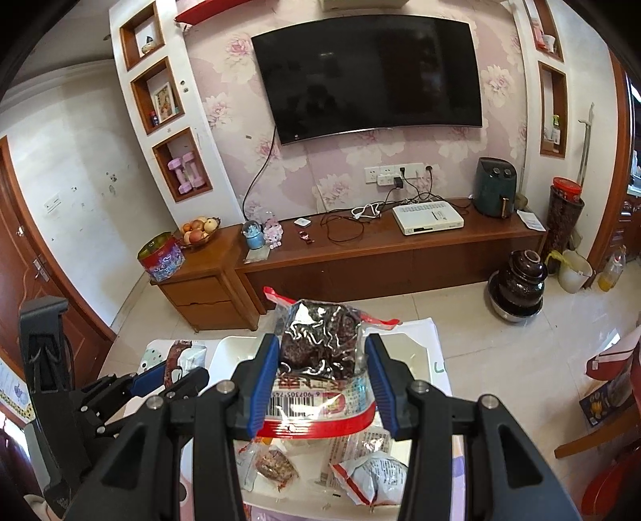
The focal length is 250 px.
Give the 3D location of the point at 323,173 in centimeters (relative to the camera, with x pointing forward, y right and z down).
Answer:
(125.8, 1.1, -56.0)

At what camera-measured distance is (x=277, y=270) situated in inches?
47.93

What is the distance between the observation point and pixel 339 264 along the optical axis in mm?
1173

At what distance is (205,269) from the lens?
41.58 inches

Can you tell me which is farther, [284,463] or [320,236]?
[320,236]

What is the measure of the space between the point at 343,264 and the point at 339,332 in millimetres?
1048

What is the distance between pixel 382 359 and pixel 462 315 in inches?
49.60

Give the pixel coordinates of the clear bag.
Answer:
(319, 353)

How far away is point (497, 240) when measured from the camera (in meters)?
1.005

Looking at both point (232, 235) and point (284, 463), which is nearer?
point (284, 463)

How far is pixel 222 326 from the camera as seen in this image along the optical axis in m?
1.347

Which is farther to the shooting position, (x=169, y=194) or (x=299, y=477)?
(x=169, y=194)

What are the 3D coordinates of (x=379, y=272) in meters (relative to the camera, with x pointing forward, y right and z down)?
(1.198, 0.291, -0.016)

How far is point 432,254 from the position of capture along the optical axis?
1102 millimetres

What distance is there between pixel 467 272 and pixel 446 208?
37.0 cm

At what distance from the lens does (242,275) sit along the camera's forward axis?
1.230 meters

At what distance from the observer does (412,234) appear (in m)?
1.093

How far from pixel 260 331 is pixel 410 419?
4.508 feet
